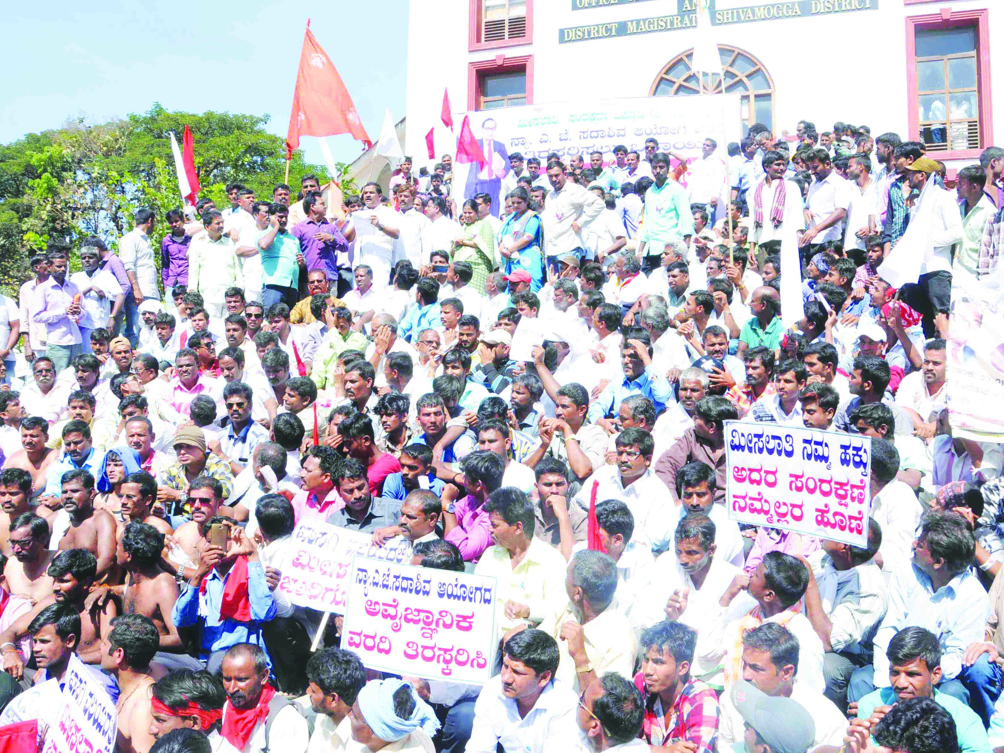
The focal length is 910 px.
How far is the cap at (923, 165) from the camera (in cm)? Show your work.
Edge pixels: (910, 164), (940, 169)
Physical span: about 22.5 cm
Apparent span = sqrt((940 - 910)^2 + (169 - 164)^2) = 30 px
Depth = focal length * physical span / apparent span = 910 * 22.5 / 30 = 682.5 cm
